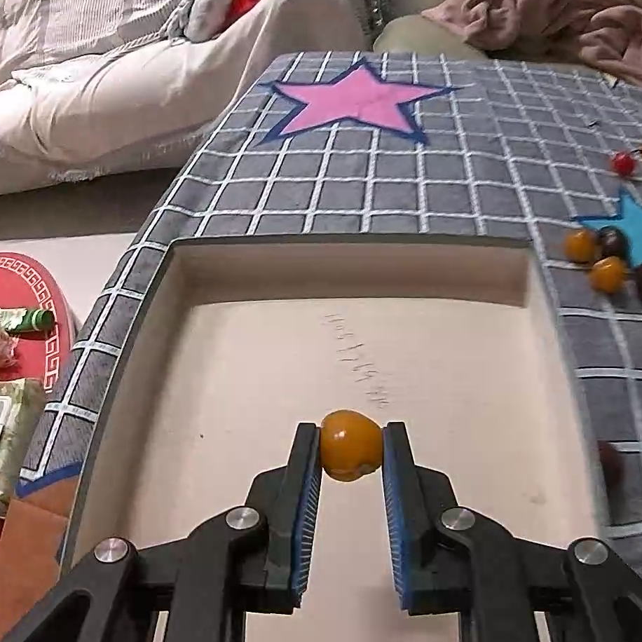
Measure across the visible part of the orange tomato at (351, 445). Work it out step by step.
Actual span ≈ 2.0 cm
Opposite edges: (351, 410), (351, 481)
Span in pixels = 481 - 410 = 71 px
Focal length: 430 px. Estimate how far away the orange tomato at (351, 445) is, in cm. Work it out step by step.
Depth = focal length * actual span / span in pixels = 430 * 2.0 / 71 = 12.1 cm
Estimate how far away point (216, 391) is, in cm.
20.8
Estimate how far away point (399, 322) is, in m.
0.23
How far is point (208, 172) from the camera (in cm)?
33.5
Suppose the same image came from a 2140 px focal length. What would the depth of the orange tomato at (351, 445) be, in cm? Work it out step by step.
Depth = focal length * actual span / span in pixels = 2140 * 2.0 / 71 = 60.3 cm
